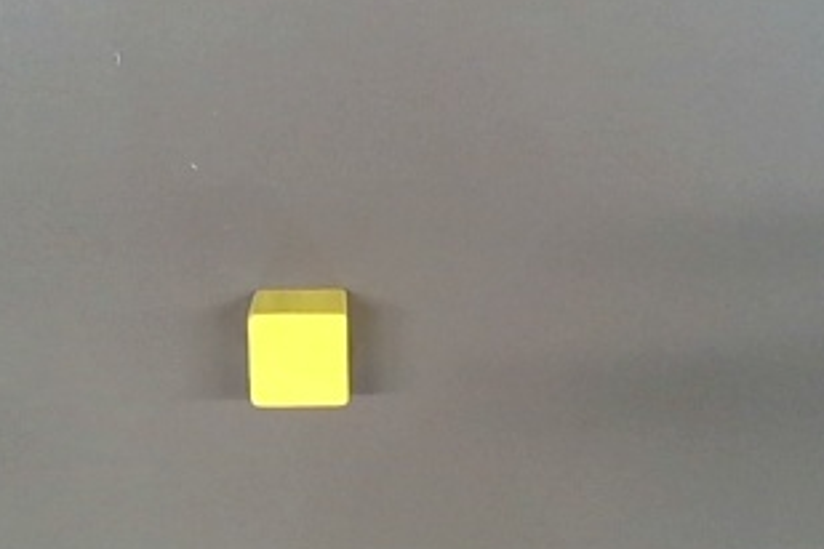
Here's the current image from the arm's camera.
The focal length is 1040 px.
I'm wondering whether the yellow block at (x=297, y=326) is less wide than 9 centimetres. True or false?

True

